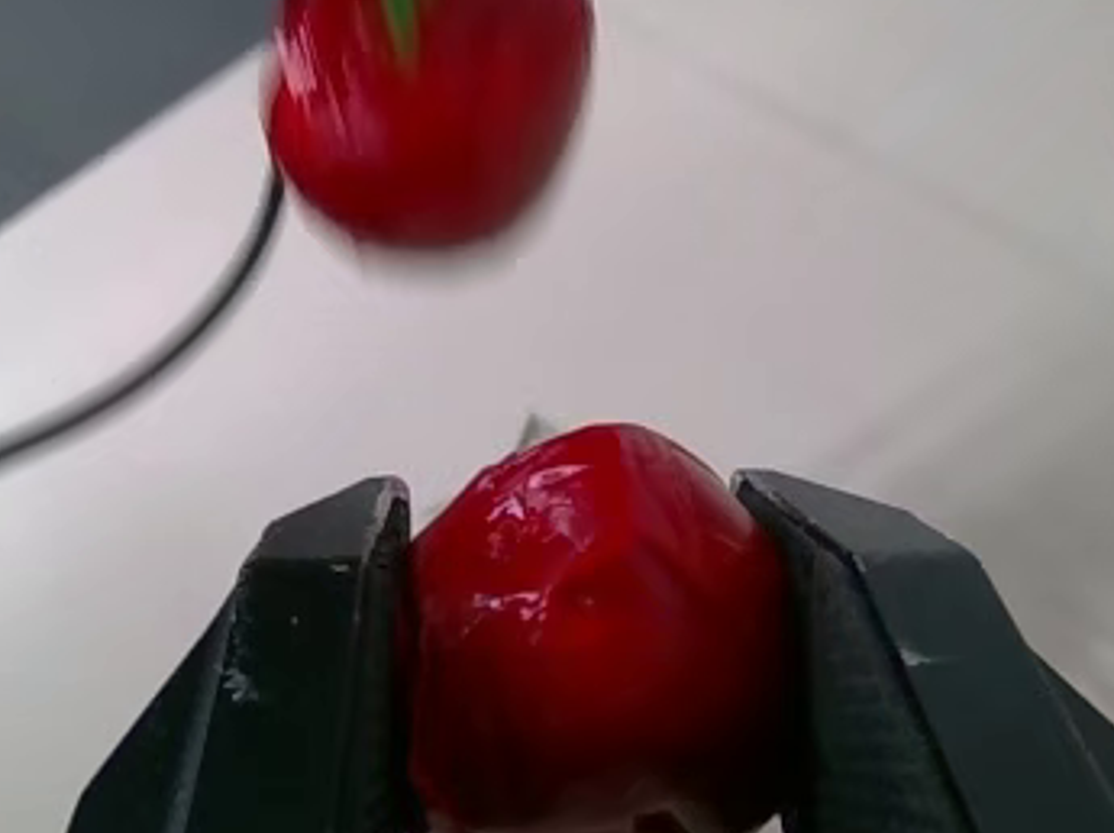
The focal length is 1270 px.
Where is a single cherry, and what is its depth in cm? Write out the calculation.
Location: (589, 663)
Edge pixels: (408, 668), (792, 668)
Size in the image = 792 − 408 = 384 px
True size ≈ 2.5 cm
Depth = focal length × true size ÷ size in the image = 1270 × 2.5 ÷ 384 = 8.3 cm
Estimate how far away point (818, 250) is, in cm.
39.9
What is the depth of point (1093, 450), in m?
0.31
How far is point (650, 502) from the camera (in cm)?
8.3
